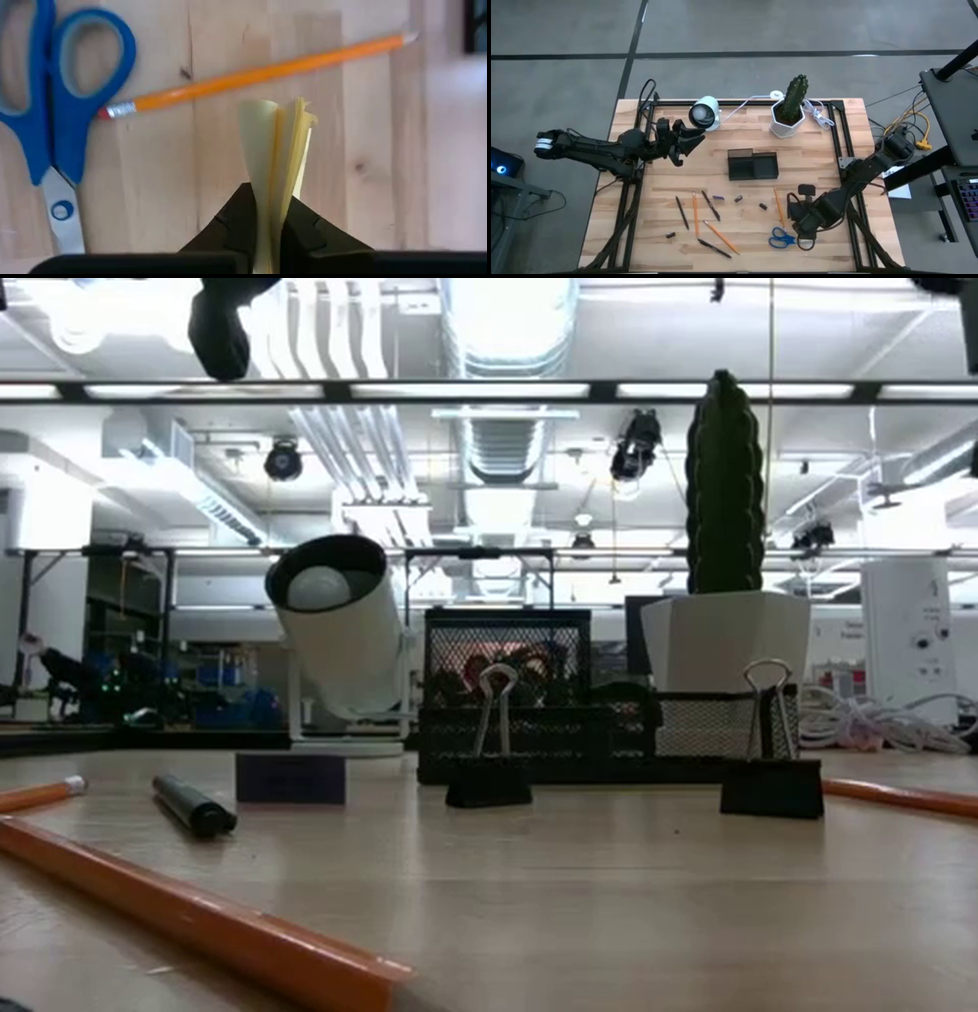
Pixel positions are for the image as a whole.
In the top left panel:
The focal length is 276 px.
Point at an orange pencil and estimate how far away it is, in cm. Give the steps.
Position in the image: (256, 75)
Edge pixels: (97, 115), (417, 34)
Size in the image = √((417 − 97)² + (115 − 34)²) = 330 px
Physical size ≈ 19.0 cm
Depth = focal length × physical size ÷ size in the image = 276 × 19.0 ÷ 330 = 15.9 cm
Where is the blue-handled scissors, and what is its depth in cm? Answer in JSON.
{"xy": [49, 110], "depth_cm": 13.9}
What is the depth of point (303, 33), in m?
0.16
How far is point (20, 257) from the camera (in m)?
0.15
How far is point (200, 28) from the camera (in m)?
0.15
